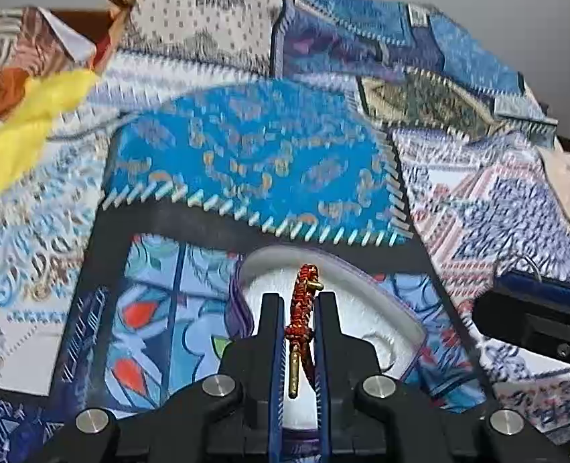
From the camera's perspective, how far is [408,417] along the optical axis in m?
0.070

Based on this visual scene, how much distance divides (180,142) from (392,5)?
73.6 cm

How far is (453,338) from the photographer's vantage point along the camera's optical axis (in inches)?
8.12

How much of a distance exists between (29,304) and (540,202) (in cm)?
36.8

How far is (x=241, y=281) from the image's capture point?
0.197 meters

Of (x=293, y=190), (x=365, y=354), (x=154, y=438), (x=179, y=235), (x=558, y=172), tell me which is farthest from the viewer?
(x=558, y=172)

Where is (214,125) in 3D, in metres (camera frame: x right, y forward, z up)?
(-0.054, 0.302, 0.080)

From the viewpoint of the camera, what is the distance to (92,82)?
1.498ft

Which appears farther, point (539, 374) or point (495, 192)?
point (495, 192)

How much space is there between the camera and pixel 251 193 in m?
0.280

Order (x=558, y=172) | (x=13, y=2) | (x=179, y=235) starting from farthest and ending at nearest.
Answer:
(x=13, y=2) > (x=558, y=172) > (x=179, y=235)

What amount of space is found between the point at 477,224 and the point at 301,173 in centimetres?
13.8

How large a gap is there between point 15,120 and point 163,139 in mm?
259

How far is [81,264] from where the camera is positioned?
0.728ft

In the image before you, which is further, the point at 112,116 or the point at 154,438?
the point at 112,116

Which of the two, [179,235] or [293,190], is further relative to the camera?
[293,190]

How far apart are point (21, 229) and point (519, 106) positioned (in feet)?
2.530

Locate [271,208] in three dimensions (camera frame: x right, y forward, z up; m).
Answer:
(-0.009, 0.278, 0.015)

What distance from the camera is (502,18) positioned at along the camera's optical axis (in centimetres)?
140.6

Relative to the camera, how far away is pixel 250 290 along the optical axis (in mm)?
210

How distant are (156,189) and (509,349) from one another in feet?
0.736

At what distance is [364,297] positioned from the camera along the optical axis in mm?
214

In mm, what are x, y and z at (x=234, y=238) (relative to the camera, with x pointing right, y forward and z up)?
(-30, 245, -4)
